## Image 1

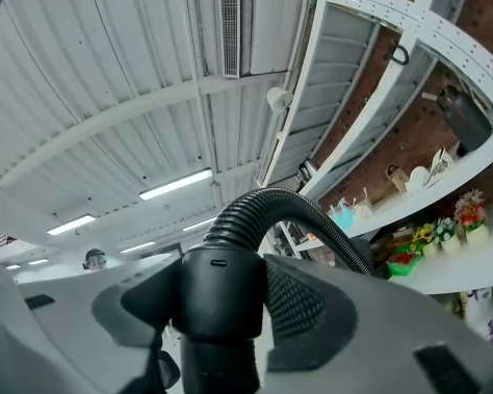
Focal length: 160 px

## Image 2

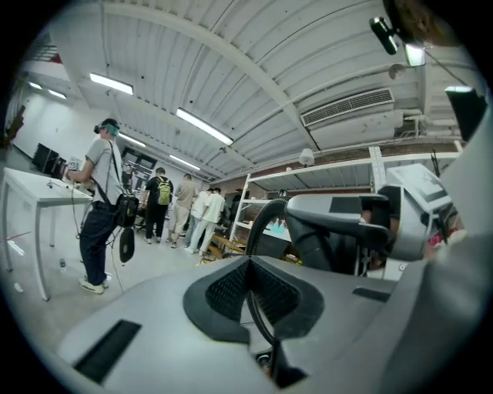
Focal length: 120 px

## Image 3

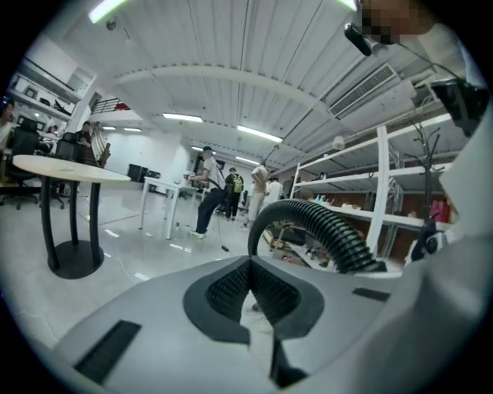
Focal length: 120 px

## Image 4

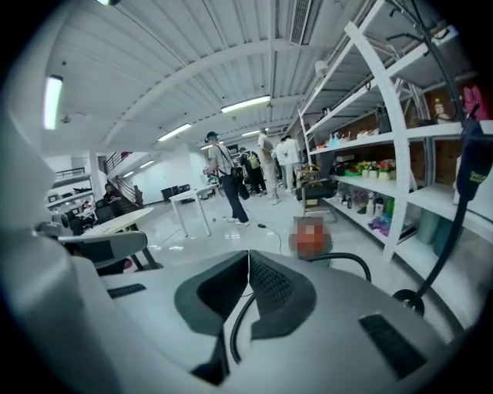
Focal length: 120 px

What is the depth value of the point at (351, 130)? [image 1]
around 0.69 m
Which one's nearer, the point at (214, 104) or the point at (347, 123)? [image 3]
the point at (347, 123)
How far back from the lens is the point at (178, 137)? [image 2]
around 3.19 m
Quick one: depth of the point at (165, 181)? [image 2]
around 2.17 m
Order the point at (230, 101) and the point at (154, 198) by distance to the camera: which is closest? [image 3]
the point at (230, 101)
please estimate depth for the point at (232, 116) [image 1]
around 2.17 m
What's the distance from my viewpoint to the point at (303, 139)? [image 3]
around 3.15 m
